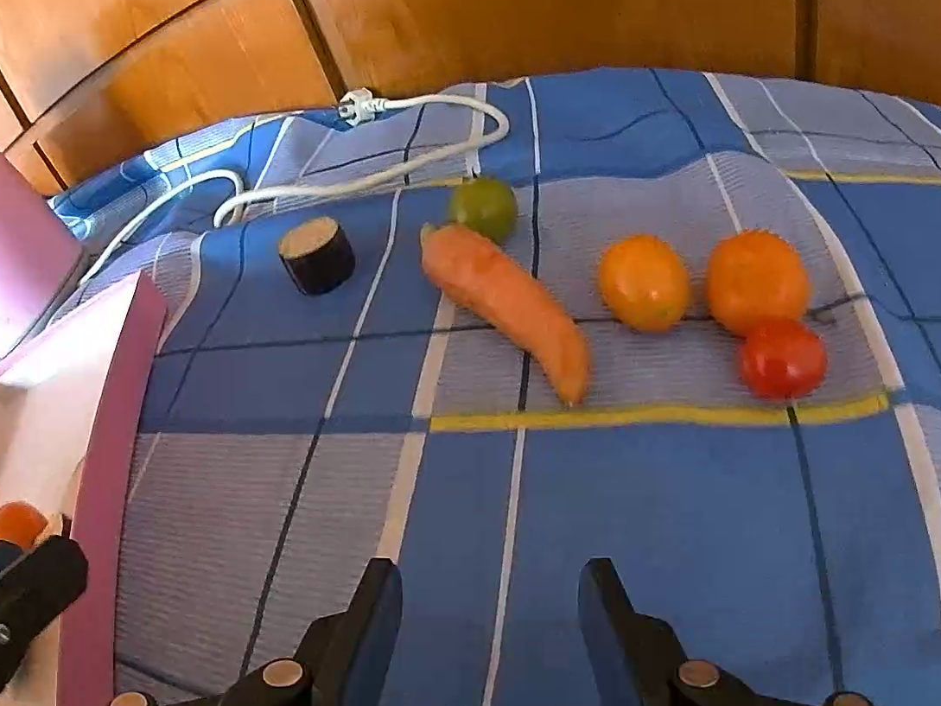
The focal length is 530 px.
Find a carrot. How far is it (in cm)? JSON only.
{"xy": [464, 264], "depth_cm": 19.9}
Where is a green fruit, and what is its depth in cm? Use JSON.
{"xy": [483, 202], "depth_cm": 21.9}
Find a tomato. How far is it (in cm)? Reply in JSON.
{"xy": [781, 354], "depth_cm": 15.0}
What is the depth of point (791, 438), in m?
0.150
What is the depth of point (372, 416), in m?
0.194
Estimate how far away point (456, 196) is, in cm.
22.5
